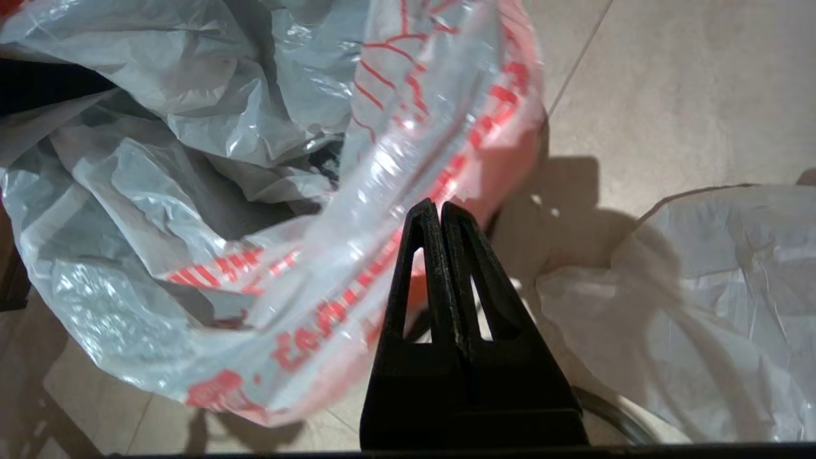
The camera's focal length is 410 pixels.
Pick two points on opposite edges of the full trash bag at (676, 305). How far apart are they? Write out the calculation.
Real size: about 18.2 cm
Edge pixels: (676, 196), (676, 427)
Apparent size = 427 - 196 = 231 px
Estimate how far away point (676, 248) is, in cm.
32.4
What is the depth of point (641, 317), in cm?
32.8
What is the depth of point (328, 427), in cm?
49.5
